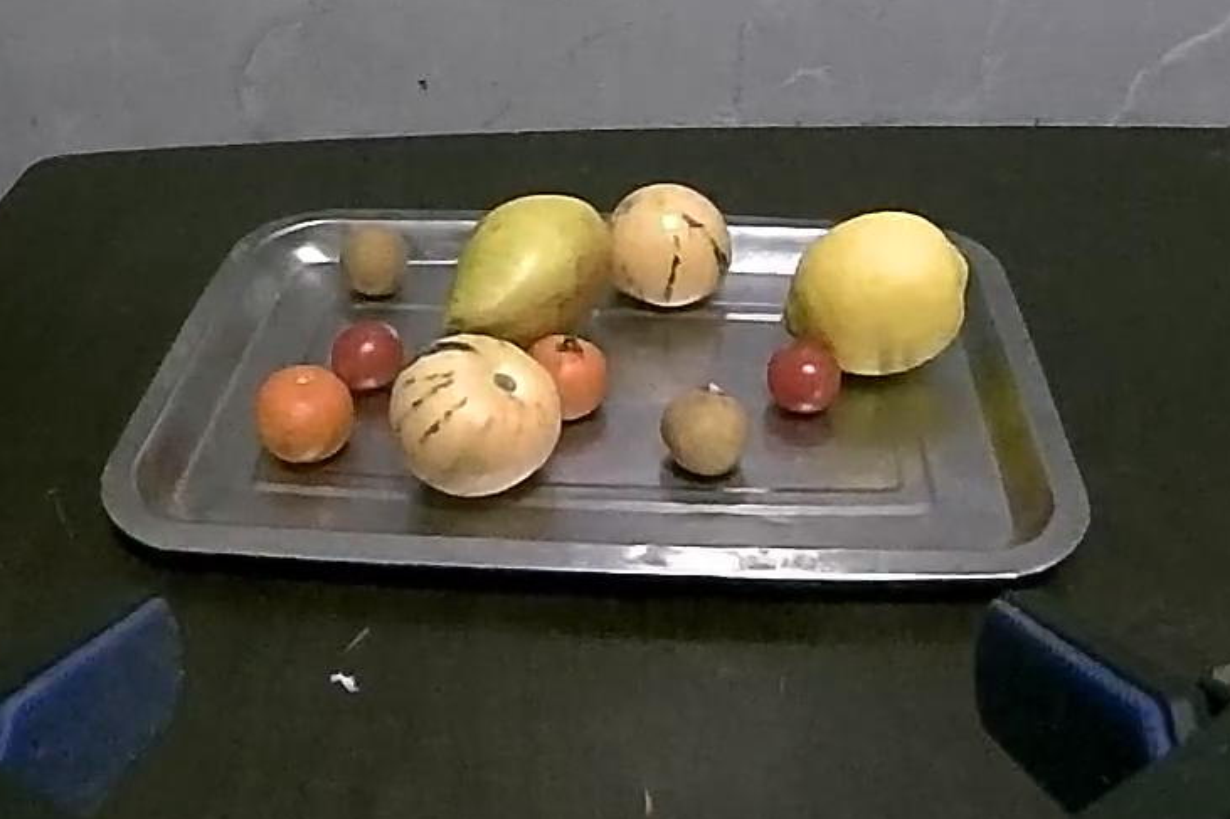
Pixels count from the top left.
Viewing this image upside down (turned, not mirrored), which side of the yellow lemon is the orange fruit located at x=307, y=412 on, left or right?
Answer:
Right.
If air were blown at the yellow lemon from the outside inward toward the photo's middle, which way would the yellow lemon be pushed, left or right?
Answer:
Left.
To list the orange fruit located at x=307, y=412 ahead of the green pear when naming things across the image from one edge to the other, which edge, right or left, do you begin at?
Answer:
Left.
